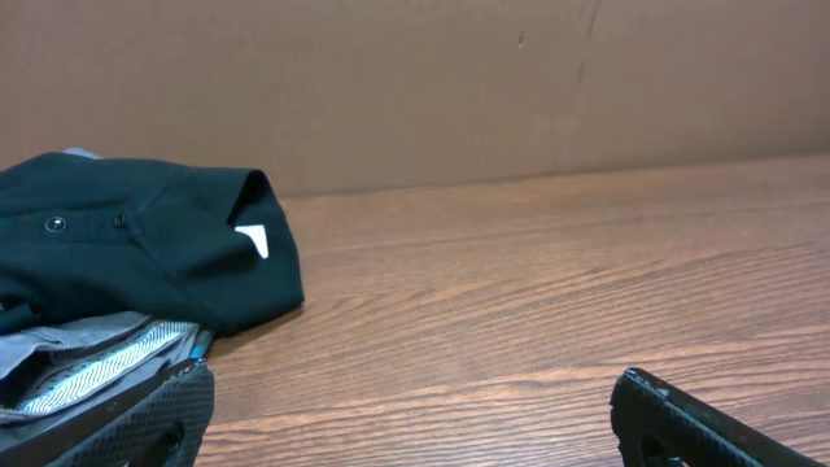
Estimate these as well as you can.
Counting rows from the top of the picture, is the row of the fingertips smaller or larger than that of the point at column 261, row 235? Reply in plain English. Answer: The row number is larger for the fingertips.
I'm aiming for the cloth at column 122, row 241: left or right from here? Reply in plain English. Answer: The cloth at column 122, row 241? left.
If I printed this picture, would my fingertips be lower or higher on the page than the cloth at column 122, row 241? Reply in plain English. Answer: In the picture, the fingertips appear lower than the cloth at column 122, row 241.
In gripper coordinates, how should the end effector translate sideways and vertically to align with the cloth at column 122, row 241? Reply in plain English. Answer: Move 0.209 metres to the left and 0.063 metres down.
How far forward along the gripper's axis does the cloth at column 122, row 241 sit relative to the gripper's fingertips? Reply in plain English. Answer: It's 0.193 metres.
